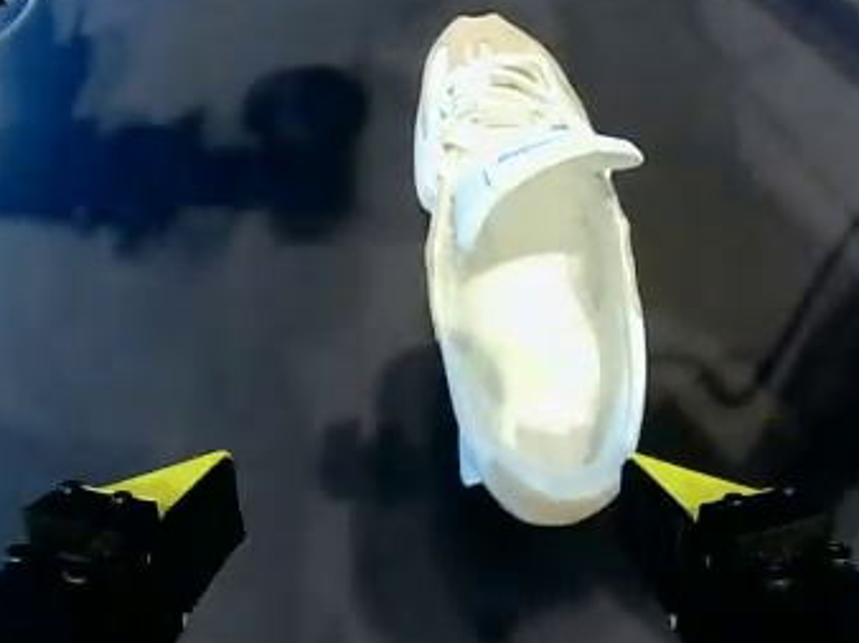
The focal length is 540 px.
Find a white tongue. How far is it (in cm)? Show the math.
Pixel: (491, 181)
Edges: (455, 215), (609, 138)
Apparent span = √((609 - 455)² + (215 - 138)²) = 172 px
Physical span ≈ 5.7 cm
Depth = focal length · physical span / apparent span = 540 · 5.7 / 172 = 17.9 cm
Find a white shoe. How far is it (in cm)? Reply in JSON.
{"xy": [575, 435], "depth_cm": 22.0}
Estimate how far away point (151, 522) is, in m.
0.067
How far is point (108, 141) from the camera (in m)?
0.383
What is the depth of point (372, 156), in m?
0.350
